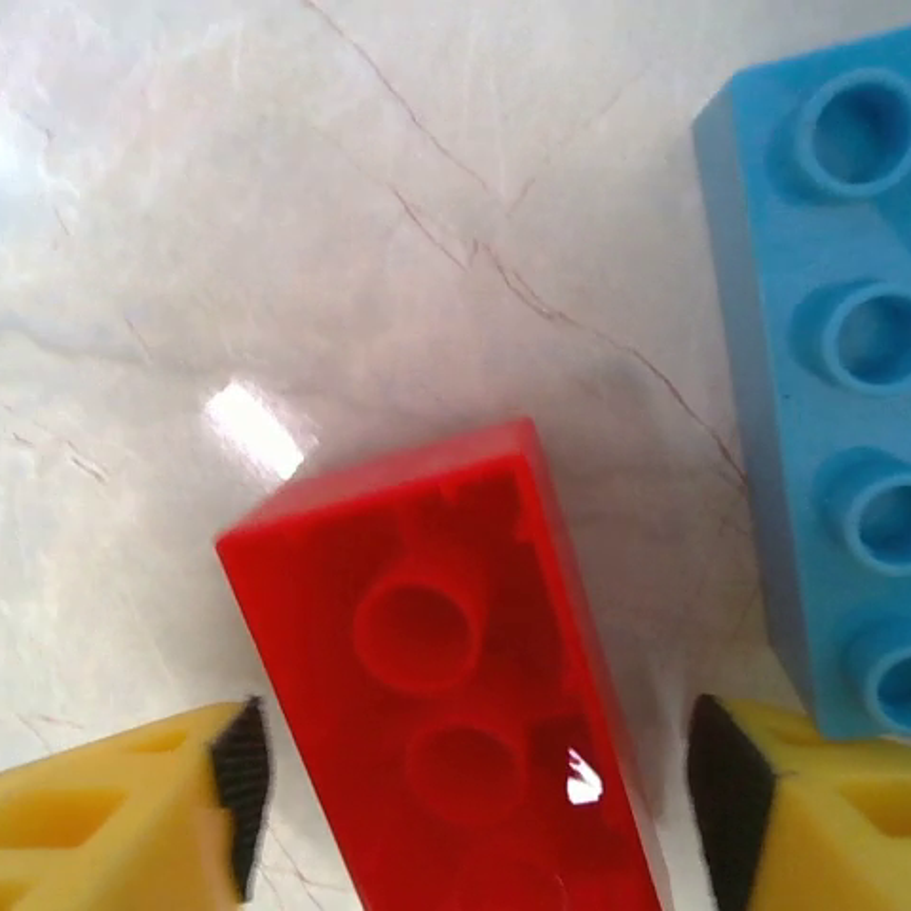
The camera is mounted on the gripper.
Input: Scanning the photo from the right edge inward, does the blue lego at pixel (x=902, y=380) show up earlier than the red lego at pixel (x=456, y=703)?
A. no
B. yes
Output: B. yes
Input: If a scanner read this picture from top to bottom, which of the blue lego at pixel (x=902, y=380) or the red lego at pixel (x=456, y=703) would get scanned last?
A. the blue lego
B. the red lego
Output: B. the red lego
